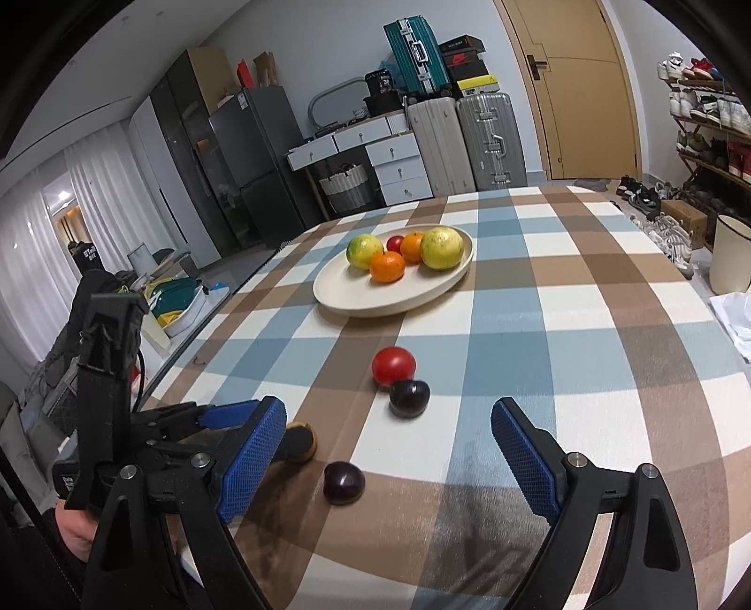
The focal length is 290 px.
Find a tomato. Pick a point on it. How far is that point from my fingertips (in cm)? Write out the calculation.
Where the fingertips would meet: at (391, 404), depth ≈ 12.9 cm
Tomato: at (392, 365), depth ≈ 20.5 cm
Ahead = object depth − fingertip depth = 20.5 − 12.9 = 7.6 cm
Right of the fingertips ≈ 0.1 cm
Down from the fingertips ≈ -0.8 cm
Total distance = √(ahead² + right² + down²) = √(7.6² + 0.1² + (-0.8)²) = 7.6 cm
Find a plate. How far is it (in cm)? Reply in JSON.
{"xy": [345, 289], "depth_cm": 36.2}
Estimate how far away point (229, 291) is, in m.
0.858
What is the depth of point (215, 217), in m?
2.689
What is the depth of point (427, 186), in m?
1.866
